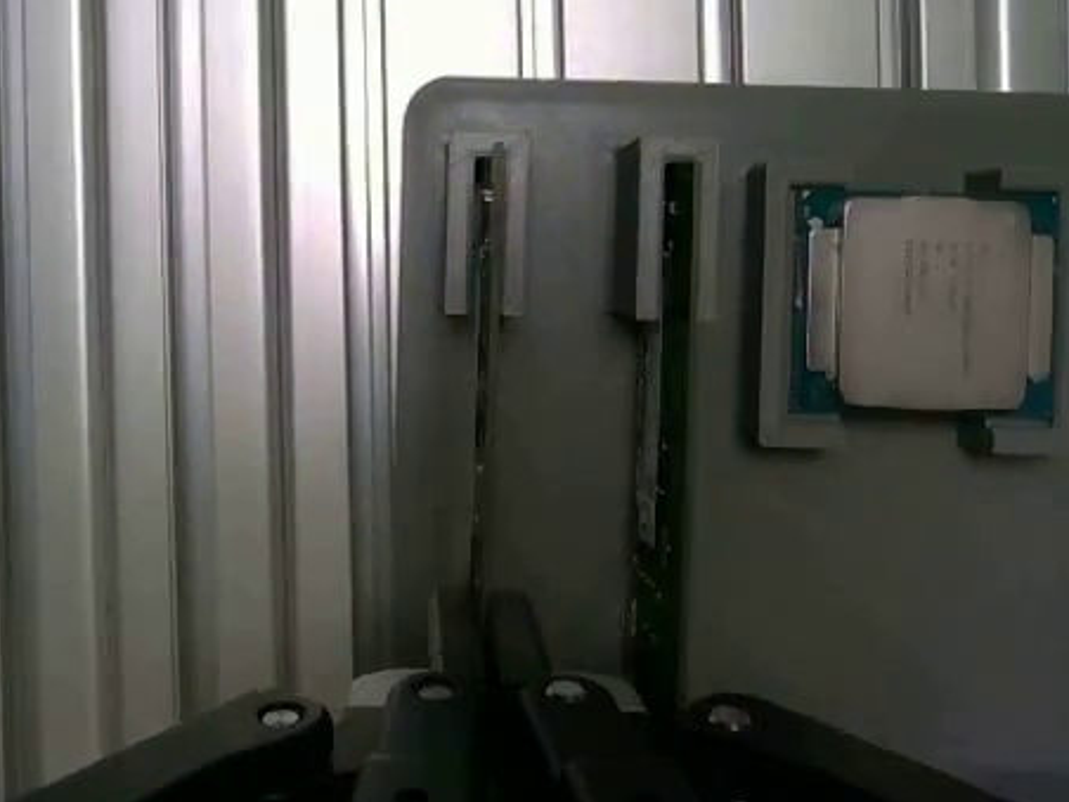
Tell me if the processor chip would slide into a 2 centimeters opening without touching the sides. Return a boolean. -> False
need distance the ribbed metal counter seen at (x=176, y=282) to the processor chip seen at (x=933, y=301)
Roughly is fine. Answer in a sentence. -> The 3D distance between the ribbed metal counter and the processor chip comes to 16 centimeters.
